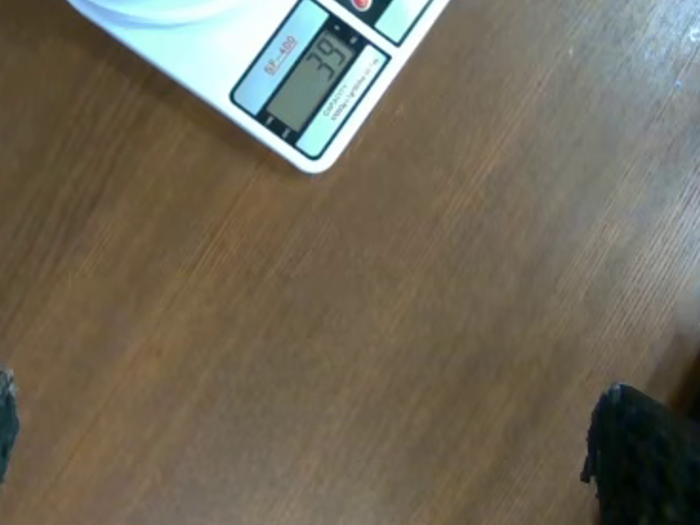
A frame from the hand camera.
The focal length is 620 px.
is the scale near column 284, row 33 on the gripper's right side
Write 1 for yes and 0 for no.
0
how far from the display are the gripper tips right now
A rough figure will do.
Around 24 cm, I'd say.
